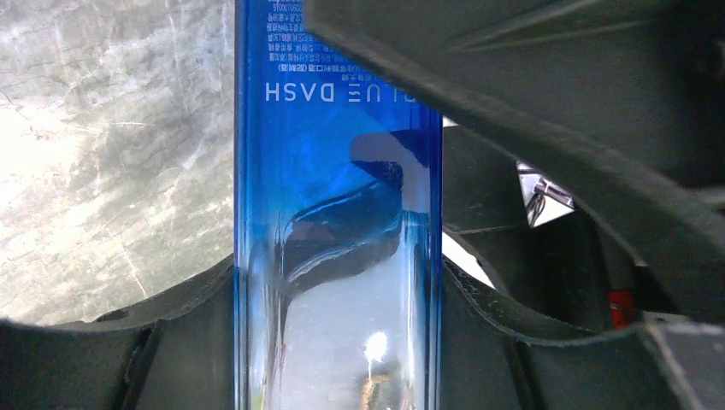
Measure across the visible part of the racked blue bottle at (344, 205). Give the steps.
True span ≈ 5.5 cm
Opposite edges: (235, 205), (439, 205)
Span in the image = 439 - 235 = 204 px
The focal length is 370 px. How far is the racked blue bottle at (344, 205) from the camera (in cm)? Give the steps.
Depth = focal length · true span / span in the image = 370 · 5.5 / 204 = 10.0 cm
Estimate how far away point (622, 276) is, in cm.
12.2
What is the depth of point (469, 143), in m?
0.170
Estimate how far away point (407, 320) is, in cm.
10.3
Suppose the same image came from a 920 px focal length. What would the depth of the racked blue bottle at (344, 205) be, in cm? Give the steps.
Depth = focal length · true span / span in the image = 920 · 5.5 / 204 = 24.8 cm
